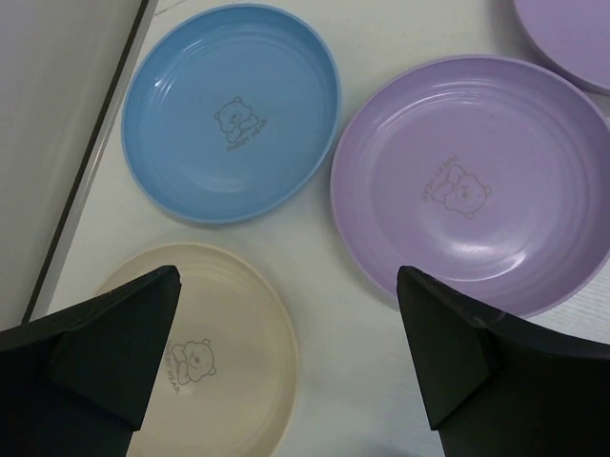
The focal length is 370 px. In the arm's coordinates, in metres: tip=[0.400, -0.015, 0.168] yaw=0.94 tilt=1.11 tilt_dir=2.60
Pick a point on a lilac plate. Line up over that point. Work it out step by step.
Lilac plate: at (467, 195)
Where the gripper would land: (337, 292)
Gap right in the picture ≈ 0.102 m
Gap up in the picture ≈ 0.070 m
Picture right, in the arm's axes = (cos(yaw), sin(yaw)) = (cos(0.94), sin(0.94)) = (0.590, 0.808)
Picture up, in the arm's axes = (-sin(yaw), cos(yaw)) = (-0.808, 0.590)
Move = gap right × picture right + gap up × picture up = 0.102 × (0.590, 0.808) + 0.070 × (-0.808, 0.590) = (0.004, 0.124) m
Target = tip + move = (0.400, -0.015) + (0.004, 0.124) = (0.404, 0.109) m
Length of the move = √(0.004² + 0.124²) = 0.124 m
Lined up before moving (within 0.02 m)? 0.124 ≥ 0.02, so no
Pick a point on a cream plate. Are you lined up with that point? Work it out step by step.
Cream plate: at (219, 352)
Where the gripper would land: (337, 292)
Gap right in the picture ≈ -0.100 m
Gap up in the picture ≈ -0.048 m
Picture right, in the arm's axes = (cos(yaw), sin(yaw)) = (cos(0.94), sin(0.94)) = (0.590, 0.808)
Picture up, in the arm's axes = (-sin(yaw), cos(yaw)) = (-0.808, 0.590)
Move = gap right × picture right + gap up × picture up = -0.100 × (0.590, 0.808) + (-0.048) × (-0.808, 0.590) = (-0.020, -0.109) m
Target = tip + move = (0.400, -0.015) + (-0.020, -0.109) = (0.380, -0.124) m
Length of the move = √((-0.020)² + (-0.109)²) = 0.111 m
Lined up (within 0.02 m)? 0.111 ≥ 0.02, so no
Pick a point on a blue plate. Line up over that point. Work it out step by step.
Blue plate: at (233, 109)
Where the gripper would land: (337, 292)
Gap right in the picture ≈ -0.089 m
Gap up in the picture ≈ 0.164 m
Picture right, in the arm's axes = (cos(yaw), sin(yaw)) = (cos(0.94), sin(0.94)) = (0.590, 0.808)
Picture up, in the arm's axes = (-sin(yaw), cos(yaw)) = (-0.808, 0.590)
Move = gap right × picture right + gap up × picture up = -0.089 × (0.590, 0.808) + 0.164 × (-0.808, 0.590) = (-0.185, 0.025) m
Target = tip + move = (0.400, -0.015) + (-0.185, 0.025) = (0.215, 0.010) m
Length of the move = √((-0.185)² + 0.025²) = 0.187 m
Lined up before moving (within 0.02 m)? 0.187 ≥ 0.02, so no
